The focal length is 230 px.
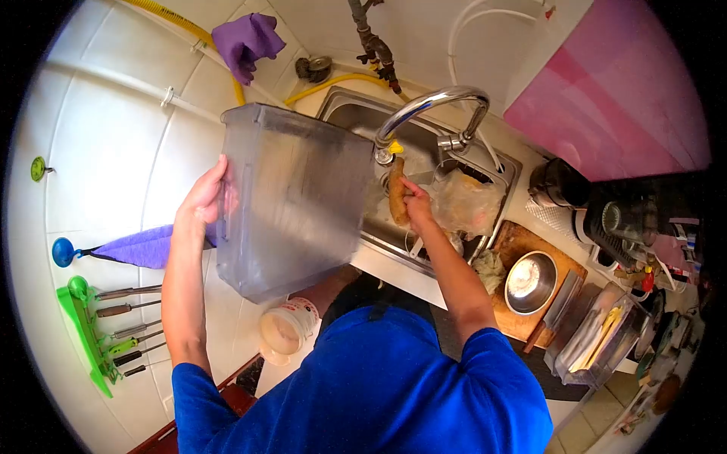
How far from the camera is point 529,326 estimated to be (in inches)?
21.81

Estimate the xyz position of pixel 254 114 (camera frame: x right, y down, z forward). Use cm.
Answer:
(-16.5, -16.2, 29.2)

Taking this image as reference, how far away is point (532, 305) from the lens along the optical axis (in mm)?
532

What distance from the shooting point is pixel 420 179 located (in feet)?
3.006

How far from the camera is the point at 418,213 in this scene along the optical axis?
0.530m

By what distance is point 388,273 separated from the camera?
0.666 metres

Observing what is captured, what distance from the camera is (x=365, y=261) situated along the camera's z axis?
672 millimetres

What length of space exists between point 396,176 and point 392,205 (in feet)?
0.297

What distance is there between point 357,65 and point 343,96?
0.132m

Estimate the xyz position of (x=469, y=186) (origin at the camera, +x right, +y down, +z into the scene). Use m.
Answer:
(0.276, -0.096, 0.565)

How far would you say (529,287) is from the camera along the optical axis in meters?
0.562

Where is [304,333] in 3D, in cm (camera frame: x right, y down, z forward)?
(-35.7, 65.9, 123.9)

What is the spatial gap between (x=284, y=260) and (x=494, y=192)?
0.588 metres

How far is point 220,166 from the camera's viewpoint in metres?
0.339

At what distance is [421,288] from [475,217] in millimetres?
265

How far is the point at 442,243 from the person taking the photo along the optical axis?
1.532ft
